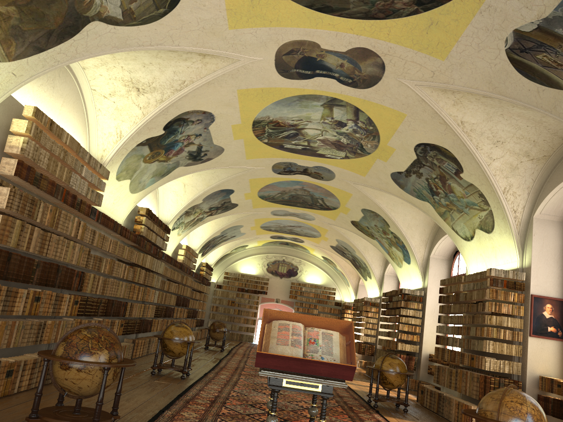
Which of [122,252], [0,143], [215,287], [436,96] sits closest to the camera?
[0,143]

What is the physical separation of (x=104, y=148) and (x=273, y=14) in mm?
5664

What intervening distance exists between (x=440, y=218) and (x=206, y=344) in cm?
1300

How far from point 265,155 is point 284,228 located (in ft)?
44.9

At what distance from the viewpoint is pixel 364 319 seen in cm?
2703

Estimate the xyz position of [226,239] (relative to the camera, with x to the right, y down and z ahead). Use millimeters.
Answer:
(-3481, 1216, 31016)

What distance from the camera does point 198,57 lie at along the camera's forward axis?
1046 centimetres

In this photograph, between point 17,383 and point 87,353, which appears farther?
point 17,383

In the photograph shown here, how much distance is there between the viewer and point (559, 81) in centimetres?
825

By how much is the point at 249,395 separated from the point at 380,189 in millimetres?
9112

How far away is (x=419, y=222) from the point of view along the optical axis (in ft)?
63.2

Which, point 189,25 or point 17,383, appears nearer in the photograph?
point 17,383

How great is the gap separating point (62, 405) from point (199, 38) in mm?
6923

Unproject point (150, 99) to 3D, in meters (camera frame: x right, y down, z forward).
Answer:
(-3.12, -2.88, 11.59)

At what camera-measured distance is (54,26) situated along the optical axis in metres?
7.65

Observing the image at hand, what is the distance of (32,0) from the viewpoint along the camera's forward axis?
7.00m

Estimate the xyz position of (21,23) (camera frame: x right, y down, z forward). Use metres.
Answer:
(-3.84, -2.91, 7.20)

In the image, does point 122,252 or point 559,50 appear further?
point 122,252

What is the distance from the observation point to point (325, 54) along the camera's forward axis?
10.4 metres

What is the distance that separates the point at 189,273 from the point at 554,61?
20.7 m

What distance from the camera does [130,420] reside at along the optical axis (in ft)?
24.8

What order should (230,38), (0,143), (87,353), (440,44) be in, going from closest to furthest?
(87,353) < (0,143) < (440,44) < (230,38)

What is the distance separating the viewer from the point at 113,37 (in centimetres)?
864
